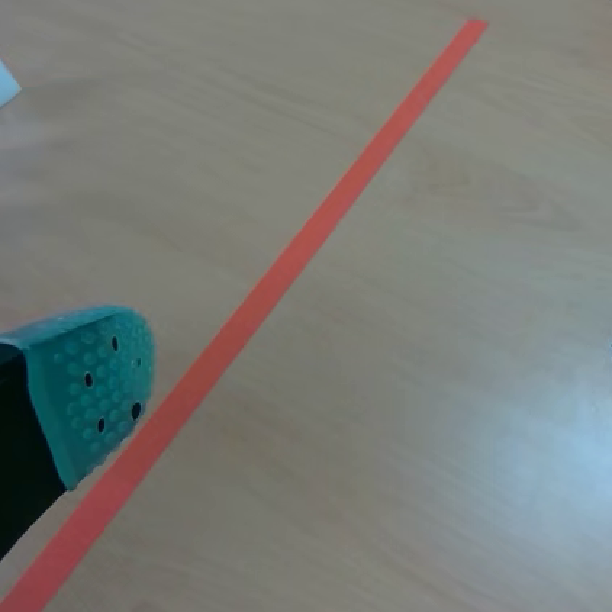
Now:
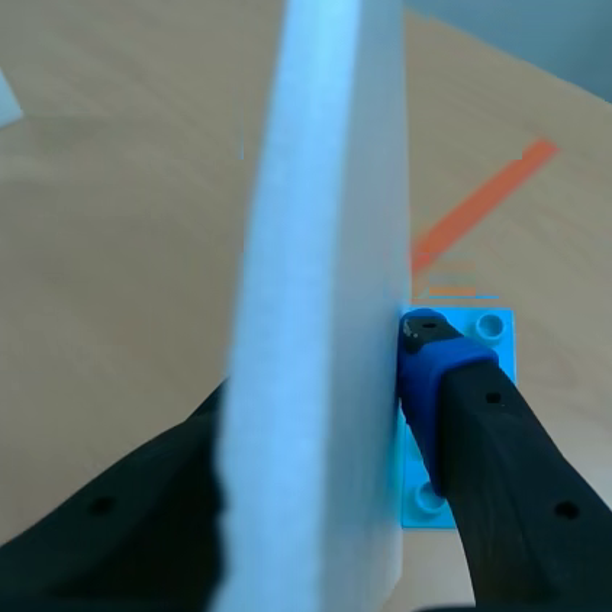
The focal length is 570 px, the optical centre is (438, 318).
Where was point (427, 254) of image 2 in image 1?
[396, 133]
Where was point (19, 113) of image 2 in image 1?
[17, 88]
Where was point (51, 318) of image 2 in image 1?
[111, 242]
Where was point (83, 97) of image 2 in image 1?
[64, 64]
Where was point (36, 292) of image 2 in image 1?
[92, 225]
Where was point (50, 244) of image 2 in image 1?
[87, 188]
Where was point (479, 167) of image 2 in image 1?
[422, 53]
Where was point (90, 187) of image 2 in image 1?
[102, 137]
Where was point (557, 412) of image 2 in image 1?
[526, 229]
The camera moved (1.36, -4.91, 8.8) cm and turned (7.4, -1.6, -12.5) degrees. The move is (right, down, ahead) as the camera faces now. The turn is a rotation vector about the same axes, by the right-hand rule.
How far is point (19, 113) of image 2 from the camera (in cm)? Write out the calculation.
In image 1: (17, 88)
Lens distortion: too large to triangulate
Estimated depth ≈ 40.5 cm
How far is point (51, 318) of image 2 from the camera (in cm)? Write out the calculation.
In image 1: (111, 242)
Lens distortion: too large to triangulate
Estimated depth ≈ 31.6 cm
